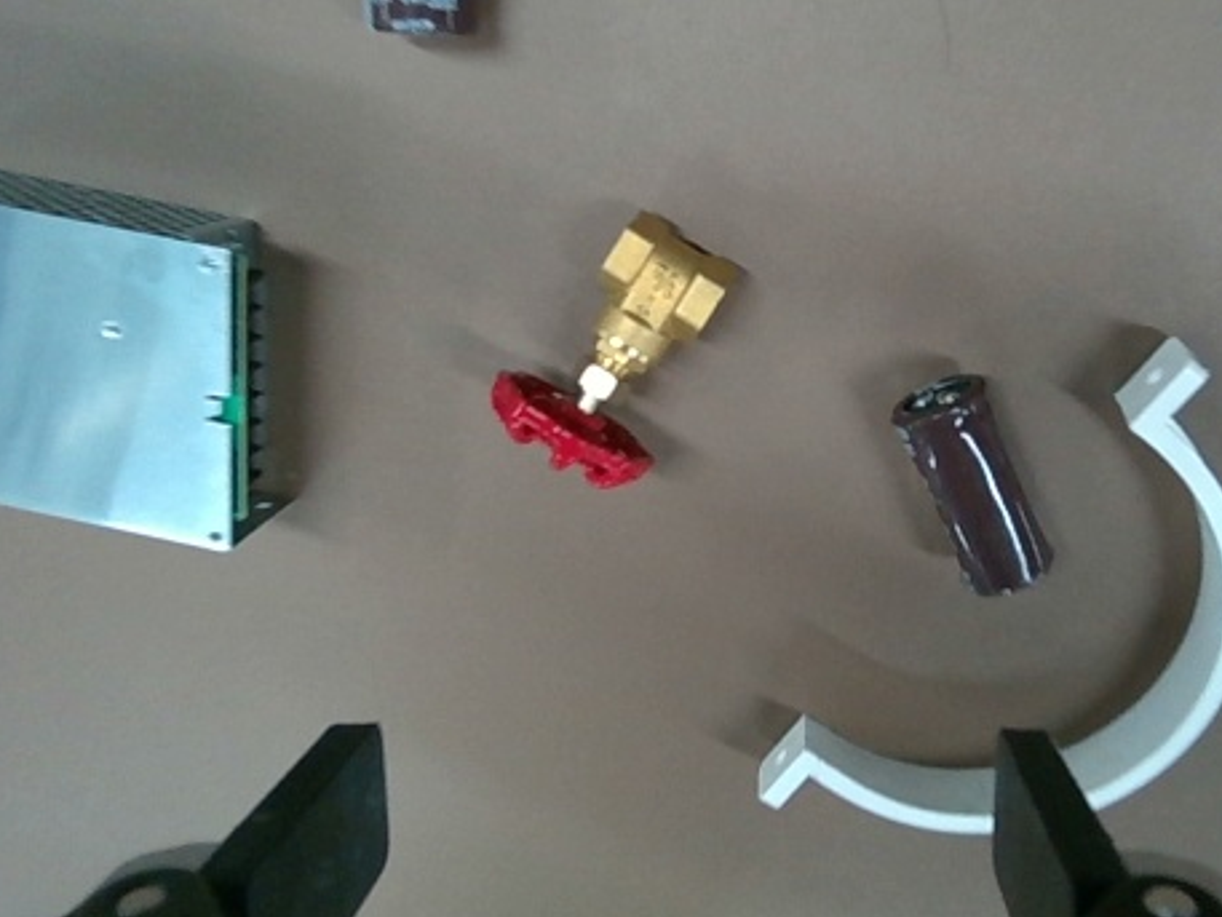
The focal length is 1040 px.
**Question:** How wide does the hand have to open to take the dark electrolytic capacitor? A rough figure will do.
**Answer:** about 24 millimeters

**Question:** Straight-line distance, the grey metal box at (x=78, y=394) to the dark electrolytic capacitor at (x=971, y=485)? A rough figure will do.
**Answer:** about 268 millimeters

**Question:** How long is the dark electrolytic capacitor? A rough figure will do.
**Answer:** about 66 millimeters

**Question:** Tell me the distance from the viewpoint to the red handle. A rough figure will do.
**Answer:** about 293 millimeters

